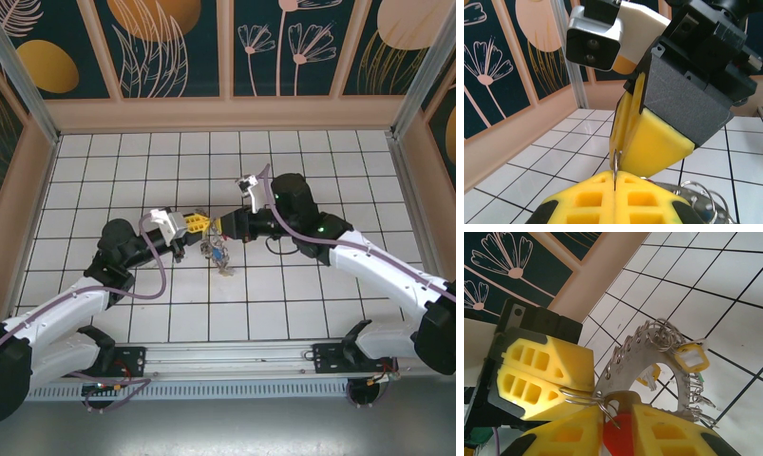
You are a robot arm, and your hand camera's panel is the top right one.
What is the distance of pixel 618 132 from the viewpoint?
13.3cm

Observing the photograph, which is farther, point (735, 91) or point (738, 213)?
point (738, 213)

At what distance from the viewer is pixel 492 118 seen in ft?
1.872

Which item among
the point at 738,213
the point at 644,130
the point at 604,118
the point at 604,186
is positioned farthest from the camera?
the point at 604,118

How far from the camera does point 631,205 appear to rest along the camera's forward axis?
70 mm

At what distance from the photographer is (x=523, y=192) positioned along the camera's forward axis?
0.443 meters

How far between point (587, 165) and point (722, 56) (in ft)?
1.477

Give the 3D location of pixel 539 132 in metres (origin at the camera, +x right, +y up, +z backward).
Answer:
(-0.287, -0.075, -0.719)

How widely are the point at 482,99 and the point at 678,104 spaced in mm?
612

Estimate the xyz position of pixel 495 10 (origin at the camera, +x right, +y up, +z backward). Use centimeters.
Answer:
(-36.1, 31.8, -56.5)

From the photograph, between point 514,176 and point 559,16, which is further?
point 559,16

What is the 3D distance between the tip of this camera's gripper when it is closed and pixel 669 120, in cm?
4.1

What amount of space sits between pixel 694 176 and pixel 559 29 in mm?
763

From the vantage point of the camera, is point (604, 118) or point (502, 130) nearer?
point (502, 130)

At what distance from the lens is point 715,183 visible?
0.379 metres

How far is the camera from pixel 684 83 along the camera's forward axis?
4.10 inches

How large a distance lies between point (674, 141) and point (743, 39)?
0.074 meters

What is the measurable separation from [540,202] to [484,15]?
548 mm

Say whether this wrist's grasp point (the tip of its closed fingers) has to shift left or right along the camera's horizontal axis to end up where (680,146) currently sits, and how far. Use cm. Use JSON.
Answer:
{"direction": "right", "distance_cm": 3.4}

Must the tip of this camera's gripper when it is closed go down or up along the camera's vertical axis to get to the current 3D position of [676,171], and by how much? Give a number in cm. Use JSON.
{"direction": "down", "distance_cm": 10.1}

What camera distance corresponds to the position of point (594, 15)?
0.127 metres

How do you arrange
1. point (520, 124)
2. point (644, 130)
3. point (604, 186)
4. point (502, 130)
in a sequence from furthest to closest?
point (520, 124) > point (502, 130) > point (644, 130) > point (604, 186)

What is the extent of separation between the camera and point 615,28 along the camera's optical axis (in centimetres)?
13.2

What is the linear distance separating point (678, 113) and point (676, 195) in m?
0.044

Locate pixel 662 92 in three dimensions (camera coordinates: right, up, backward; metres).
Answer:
(0.027, 0.011, -0.099)

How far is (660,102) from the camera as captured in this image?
0.319ft

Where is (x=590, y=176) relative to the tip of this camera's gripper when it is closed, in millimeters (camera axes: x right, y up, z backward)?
(-58, -123, -366)
